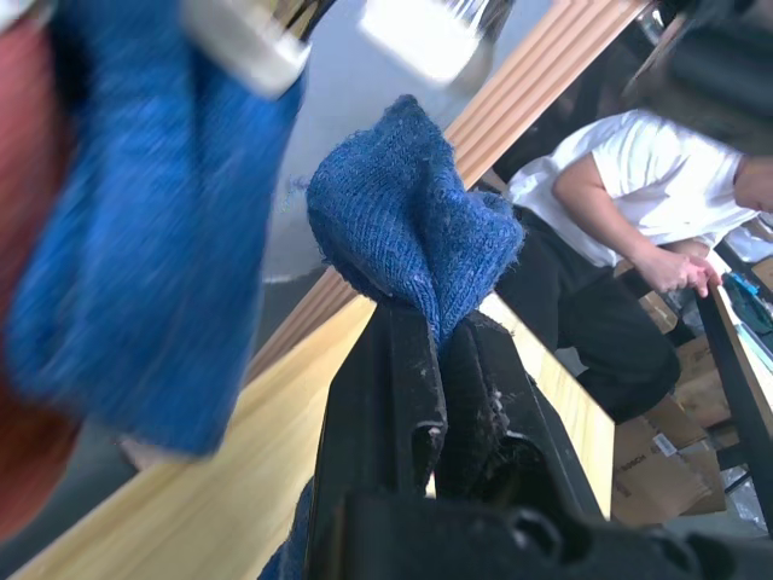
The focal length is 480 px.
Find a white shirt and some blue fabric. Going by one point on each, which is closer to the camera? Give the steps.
White shirt: pixel (667, 175), depth ≈ 91.3 cm
Blue fabric: pixel (399, 226), depth ≈ 8.8 cm
Comparison: 8.8 < 91.3
Closer: blue fabric
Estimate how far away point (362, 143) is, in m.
0.099
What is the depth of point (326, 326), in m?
0.396
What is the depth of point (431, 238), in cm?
8.5
